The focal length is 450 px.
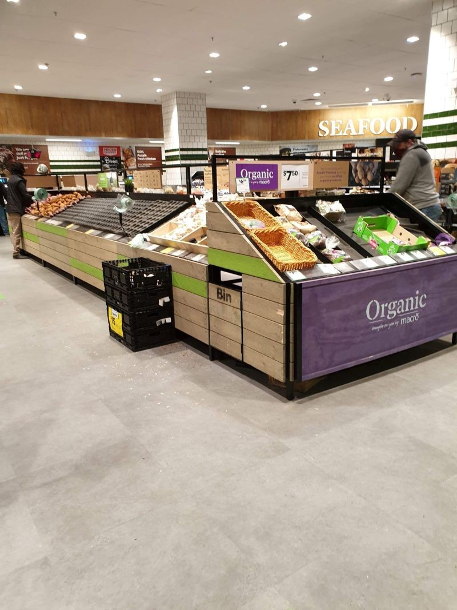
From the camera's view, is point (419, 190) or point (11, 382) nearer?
point (11, 382)

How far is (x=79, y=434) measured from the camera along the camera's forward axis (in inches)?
111

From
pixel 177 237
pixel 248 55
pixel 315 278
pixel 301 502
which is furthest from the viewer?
pixel 248 55

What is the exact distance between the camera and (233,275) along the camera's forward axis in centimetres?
509

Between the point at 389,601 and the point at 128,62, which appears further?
the point at 128,62

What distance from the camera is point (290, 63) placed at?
9.89 metres

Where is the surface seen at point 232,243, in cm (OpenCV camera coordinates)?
(3, -45, 332)

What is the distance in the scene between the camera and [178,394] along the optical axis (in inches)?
129

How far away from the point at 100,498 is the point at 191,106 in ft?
43.4

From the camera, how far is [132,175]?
27.0ft

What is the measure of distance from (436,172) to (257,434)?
208 inches

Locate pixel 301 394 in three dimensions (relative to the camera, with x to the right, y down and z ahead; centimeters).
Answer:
(52, 64, 322)

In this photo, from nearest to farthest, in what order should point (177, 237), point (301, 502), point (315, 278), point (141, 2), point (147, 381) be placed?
point (301, 502)
point (315, 278)
point (147, 381)
point (177, 237)
point (141, 2)

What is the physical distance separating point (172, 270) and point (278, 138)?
15050 mm

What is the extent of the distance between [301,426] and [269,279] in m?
0.96

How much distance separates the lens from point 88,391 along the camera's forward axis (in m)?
3.40

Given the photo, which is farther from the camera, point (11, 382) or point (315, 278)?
point (11, 382)

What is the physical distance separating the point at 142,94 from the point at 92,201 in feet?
22.8

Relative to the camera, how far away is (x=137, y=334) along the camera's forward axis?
4117 mm

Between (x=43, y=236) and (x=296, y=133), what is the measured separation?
40.6 feet

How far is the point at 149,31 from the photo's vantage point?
7477mm

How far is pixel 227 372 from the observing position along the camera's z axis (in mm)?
3619

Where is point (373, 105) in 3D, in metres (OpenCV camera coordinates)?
(5.15, -7.09, 16.00)
